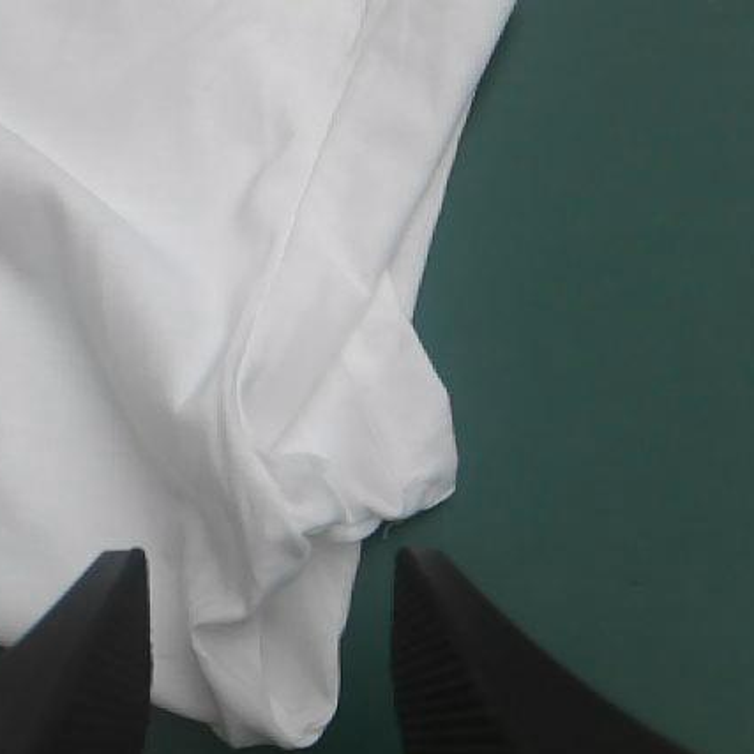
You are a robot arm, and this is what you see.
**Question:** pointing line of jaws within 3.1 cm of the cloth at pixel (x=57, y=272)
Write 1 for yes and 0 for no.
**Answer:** 0

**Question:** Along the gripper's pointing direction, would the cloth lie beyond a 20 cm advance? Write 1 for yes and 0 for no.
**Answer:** 0

